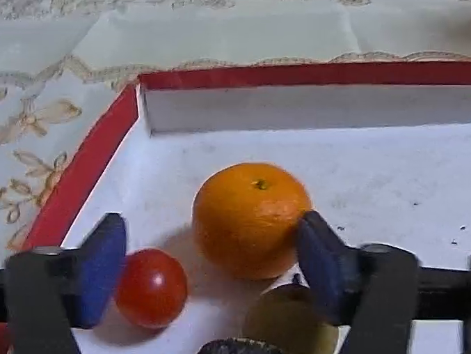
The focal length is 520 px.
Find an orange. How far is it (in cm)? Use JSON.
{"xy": [252, 219], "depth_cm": 16.7}
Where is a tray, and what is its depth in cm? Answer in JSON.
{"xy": [418, 75], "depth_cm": 24.6}
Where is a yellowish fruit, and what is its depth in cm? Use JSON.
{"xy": [289, 325], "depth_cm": 13.1}
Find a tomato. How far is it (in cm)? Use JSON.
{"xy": [151, 289], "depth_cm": 14.9}
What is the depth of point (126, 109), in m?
0.25
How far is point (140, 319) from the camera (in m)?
0.15
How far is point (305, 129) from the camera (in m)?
0.26
